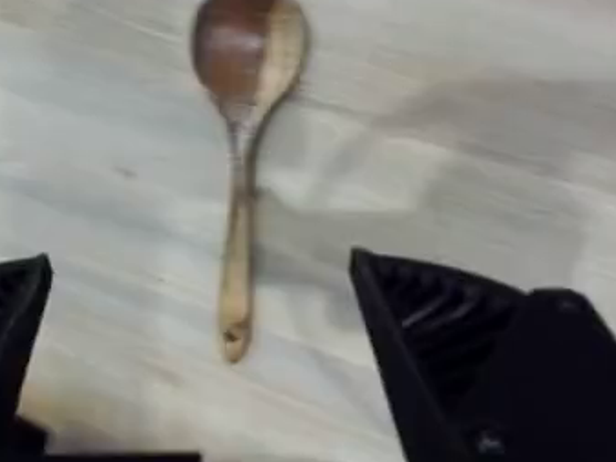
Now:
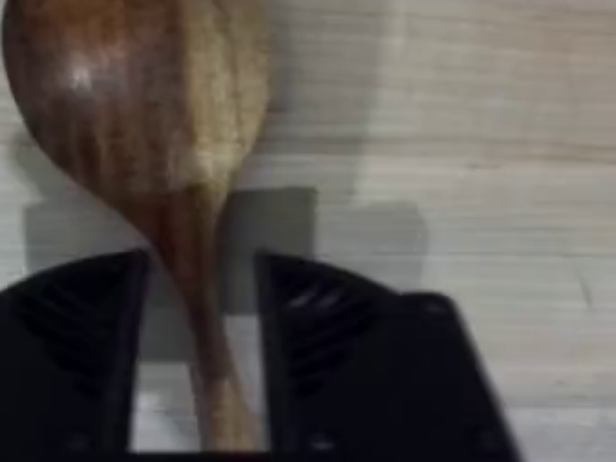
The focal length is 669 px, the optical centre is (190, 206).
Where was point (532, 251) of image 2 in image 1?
[414, 189]
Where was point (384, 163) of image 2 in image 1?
[344, 121]
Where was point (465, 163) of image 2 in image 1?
[384, 131]
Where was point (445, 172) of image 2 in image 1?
[373, 134]
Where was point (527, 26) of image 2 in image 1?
[423, 70]
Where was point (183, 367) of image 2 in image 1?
[223, 204]
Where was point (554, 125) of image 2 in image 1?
[432, 122]
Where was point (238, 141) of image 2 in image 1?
[275, 88]
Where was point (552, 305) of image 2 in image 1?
[422, 225]
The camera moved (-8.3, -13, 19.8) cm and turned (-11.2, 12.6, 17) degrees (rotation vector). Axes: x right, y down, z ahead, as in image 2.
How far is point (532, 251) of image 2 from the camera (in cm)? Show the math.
Same point in image 1: (414, 189)
Lens distortion: small
With the camera's turn undone = (414, 189) rotated by (11.2, -12.6, -17) degrees = (232, 18)
Disparity in x = 232 - 532 = -300 px
Pixels from centre = 232 - 190 = 42 px
Depth = (focal length * move right - pixels from centre * move ahead) / disparity = (669 * (-8.3) - 42 * 19.8) / (-300) = (-5552.7 - 831.6) / (-300) = -6384.3 / (-300) = 21.3 cm
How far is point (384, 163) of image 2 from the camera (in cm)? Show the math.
Same point in image 1: (344, 121)
Lens distortion: small
With the camera's turn undone = (344, 121) rotated by (11.2, -12.6, -17) degrees = (148, -34)
Disparity in x = 148 - 384 = -236 px
Pixels from centre = 148 - 190 = -42 px
Depth = (focal length * move right - pixels from centre * move ahead) / disparity = (669 * (-8.3) - (-42) * 19.8) / (-236) = (-5552.7 - (-831.6)) / (-236) = -4721.1 / (-236) = 20.0 cm
